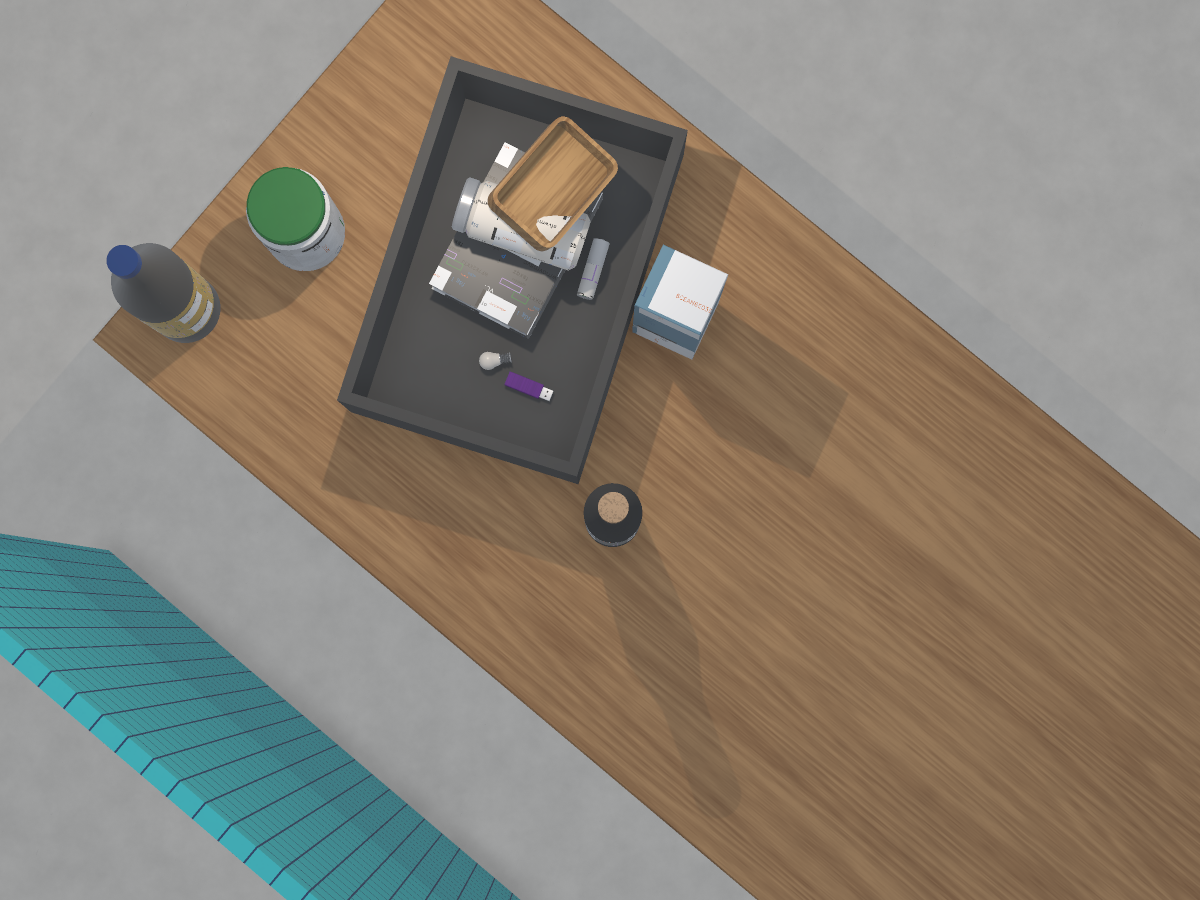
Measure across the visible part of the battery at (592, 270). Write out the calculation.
Physical size: about 6.8 cm
Endpoints: (584, 298), (602, 239)
Size in the image = sqrt((602 - 584)^2 + (298 - 239)^2) = 62 px
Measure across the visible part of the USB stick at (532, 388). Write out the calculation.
Physical size: about 5.0 cm
Endpoints: (507, 378), (550, 395)
Size in the image = sqrt((550 - 507)^2 + (395 - 378)^2) = 46 px
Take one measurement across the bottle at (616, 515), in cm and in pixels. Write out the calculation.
Physical size: about 5.7 cm
Endpoints: (584, 515), (641, 515)
Size in the image = 641 - 584 = 57 px
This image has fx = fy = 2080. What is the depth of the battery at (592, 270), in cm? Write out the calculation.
Depth = focal length * physical size / size in the image = 2080 * 6.8 / 62 = 228.1 cm
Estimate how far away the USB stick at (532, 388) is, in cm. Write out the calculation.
Depth = focal length * physical size / size in the image = 2080 * 5.0 / 46 = 226.1 cm
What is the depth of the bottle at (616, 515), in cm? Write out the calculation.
Depth = focal length * physical size / size in the image = 2080 * 5.7 / 57 = 208.0 cm
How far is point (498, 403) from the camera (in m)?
2.26
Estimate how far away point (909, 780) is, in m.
2.23
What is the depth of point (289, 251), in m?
2.15
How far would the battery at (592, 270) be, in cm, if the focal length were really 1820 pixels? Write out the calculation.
Depth = focal length * physical size / size in the image = 1820 * 6.8 / 62 = 199.6 cm
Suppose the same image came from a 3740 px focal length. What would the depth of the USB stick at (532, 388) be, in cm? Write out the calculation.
Depth = focal length * physical size / size in the image = 3740 * 5.0 / 46 = 406.5 cm
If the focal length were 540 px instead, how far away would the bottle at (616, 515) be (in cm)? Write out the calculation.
Depth = focal length * physical size / size in the image = 540 * 5.7 / 57 = 54.0 cm
